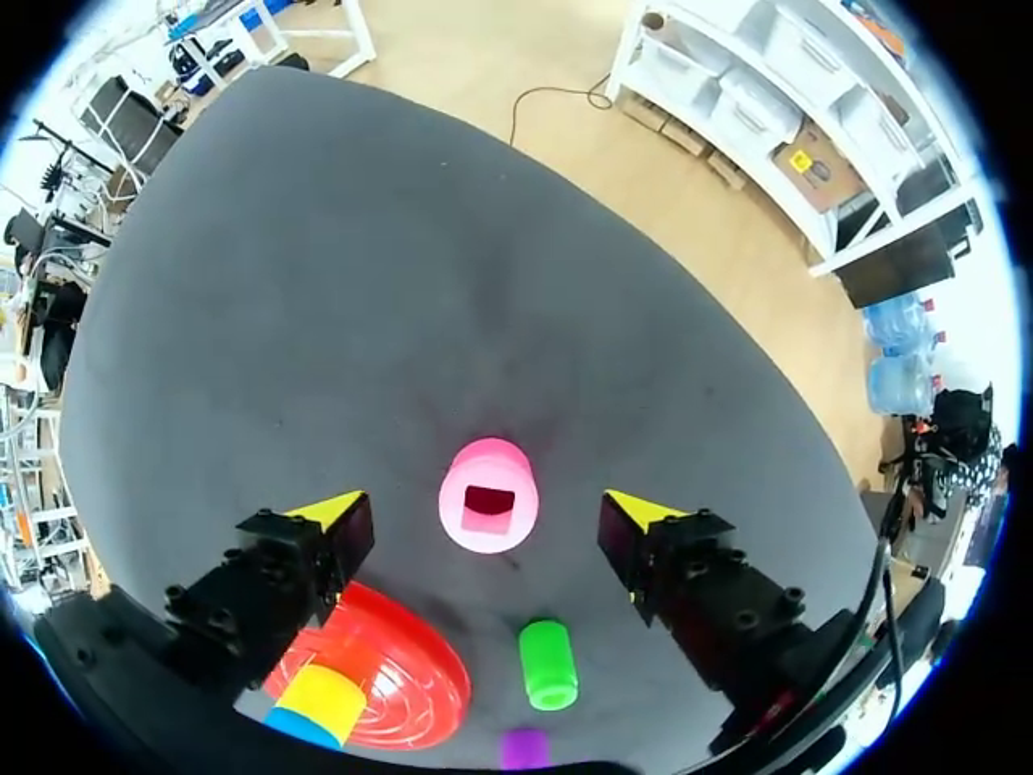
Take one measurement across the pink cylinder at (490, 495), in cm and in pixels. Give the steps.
Real span: about 3.2 cm
Opposite edges: (441, 495), (536, 495)
Apparent span = 536 - 441 = 95 px
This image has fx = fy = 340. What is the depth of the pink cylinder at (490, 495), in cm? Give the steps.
Depth = focal length * real span / apparent span = 340 * 3.2 / 95 = 11.5 cm
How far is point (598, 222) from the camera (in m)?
0.169
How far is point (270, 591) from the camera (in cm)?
4.8
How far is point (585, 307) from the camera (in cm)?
16.6
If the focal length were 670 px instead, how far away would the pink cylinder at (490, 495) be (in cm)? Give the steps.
Depth = focal length * real span / apparent span = 670 * 3.2 / 95 = 22.6 cm
